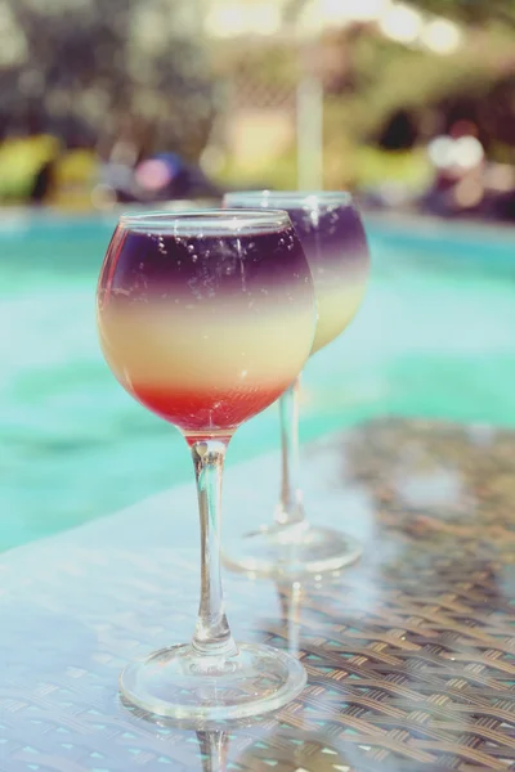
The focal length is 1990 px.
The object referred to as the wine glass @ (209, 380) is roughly 8in long.
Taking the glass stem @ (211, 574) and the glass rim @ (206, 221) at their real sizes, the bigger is the glass stem.
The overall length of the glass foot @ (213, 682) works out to 3in.
